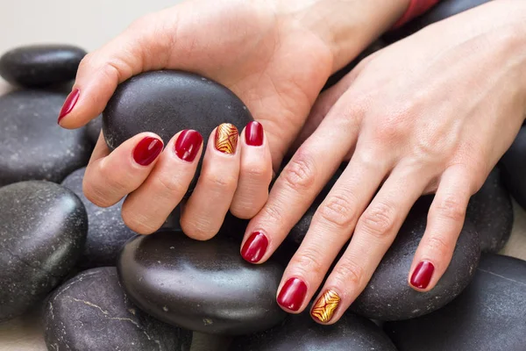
- Give me the longest visible dimension of the smooth black pebble at x=200, y=282. Measure in cm.
- about 8.0 centimetres
- please estimate depth for the smooth black pebble at x=200, y=282
Measure in cm.
- about 41.7 centimetres
